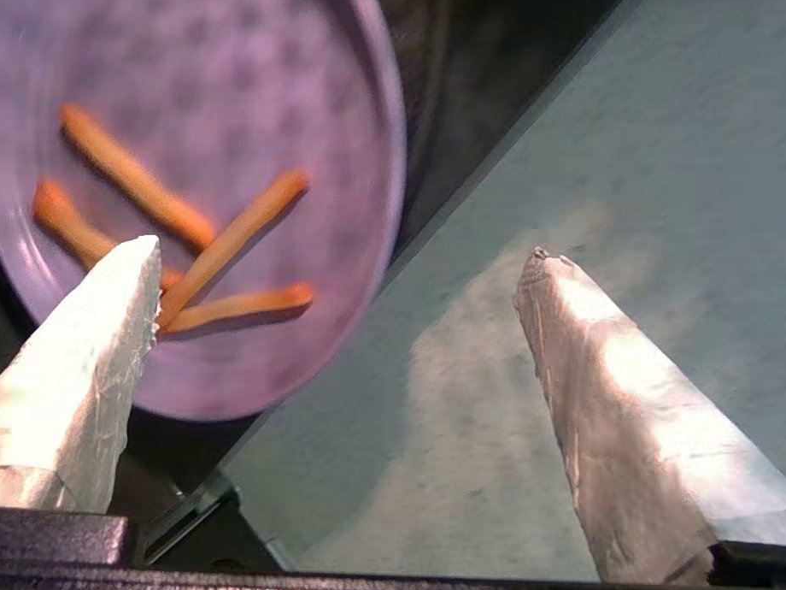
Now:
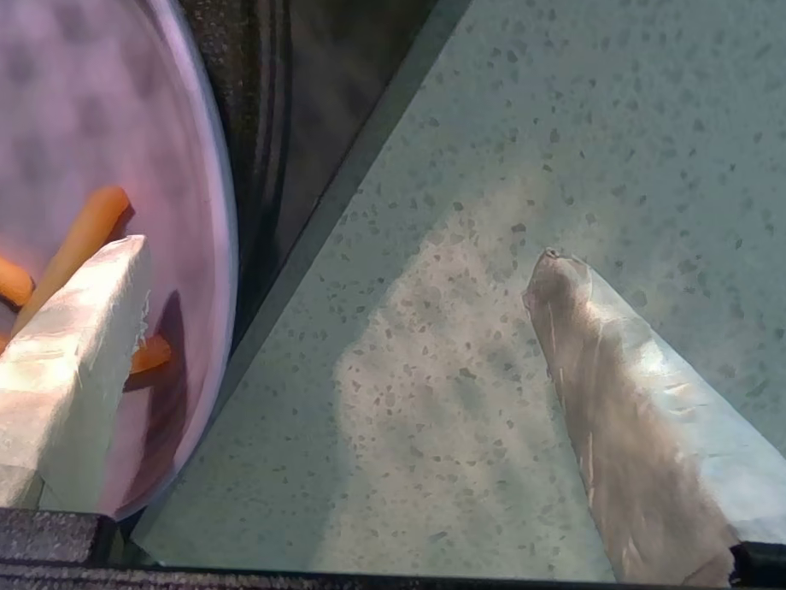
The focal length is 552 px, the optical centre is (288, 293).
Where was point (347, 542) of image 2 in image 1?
[396, 491]
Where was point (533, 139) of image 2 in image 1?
[602, 182]
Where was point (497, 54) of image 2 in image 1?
[584, 115]
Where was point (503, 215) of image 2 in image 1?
[570, 237]
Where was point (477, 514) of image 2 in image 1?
[511, 477]
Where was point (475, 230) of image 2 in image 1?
[546, 246]
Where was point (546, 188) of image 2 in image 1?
[606, 220]
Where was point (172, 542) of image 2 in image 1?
[245, 475]
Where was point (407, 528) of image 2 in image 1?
[450, 484]
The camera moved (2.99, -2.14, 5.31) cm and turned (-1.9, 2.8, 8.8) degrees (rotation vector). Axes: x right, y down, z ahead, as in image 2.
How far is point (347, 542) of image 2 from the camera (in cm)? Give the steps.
Same point in image 1: (396, 491)
Lens distortion: small
With the camera's turn undone = (396, 491) rotated by (1.9, -2.8, -8.8) degrees = (394, 453)
Shift in y = 453 − 542 = -89 px
Pixels from centre = 453 − 293 = 160 px
Depth = (focal length × move down − pixels from centre × move ahead) / shift = (552 × (-2.14) − 160 × 5.31) / (-89) = (-1181.28 − 849.6) / (-89) = -2030.88 / (-89) = 22.8 cm
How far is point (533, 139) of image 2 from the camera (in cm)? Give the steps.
Same point in image 1: (602, 182)
Lens distortion: small
With the camera's turn undone = (602, 182) rotated by (1.9, -2.8, -8.8) degrees = (548, 122)
Shift in y = 122 − 139 = -17 px
Pixels from centre = 122 − 293 = -171 px
Depth = (focal length × move down − pixels from centre × move ahead) / shift = (552 × (-2.14) − (-171) × 5.31) / (-17) = (-1181.28 − (-908.01)) / (-17) = -273.27 / (-17) = 16.1 cm
